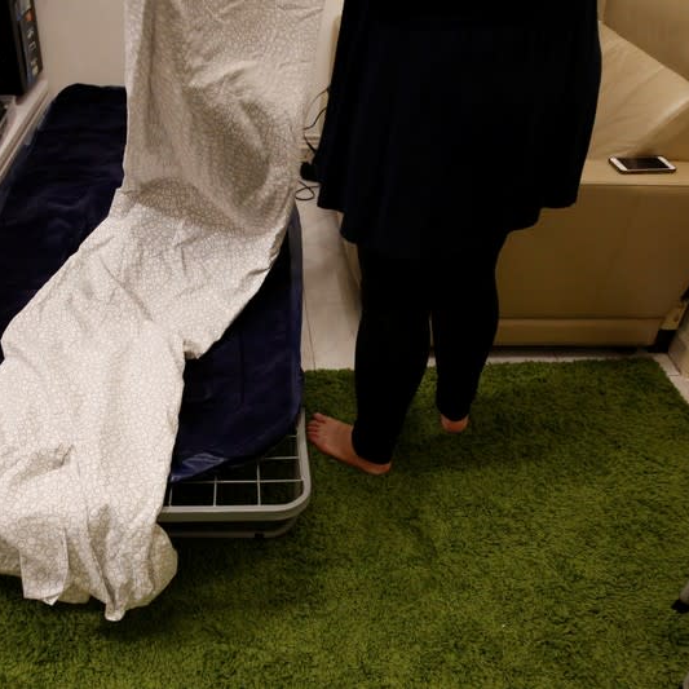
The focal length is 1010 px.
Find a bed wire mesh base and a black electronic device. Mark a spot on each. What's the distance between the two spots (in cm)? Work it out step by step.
Bed wire mesh base: pixel (184, 504), depth ≈ 183.9 cm
Black electronic device: pixel (641, 164), depth ≈ 201.0 cm
Gap in the image plane ≈ 111.1 cm
Depth gap = 201.0 - 183.9 = 17.1 cm
Distance = √(gap in the image plane² + depth gap²) = √(111.1² + 17.1²) = 112.4 cm
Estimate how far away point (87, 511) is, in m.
1.625
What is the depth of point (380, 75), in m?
1.476
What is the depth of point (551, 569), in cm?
182.7
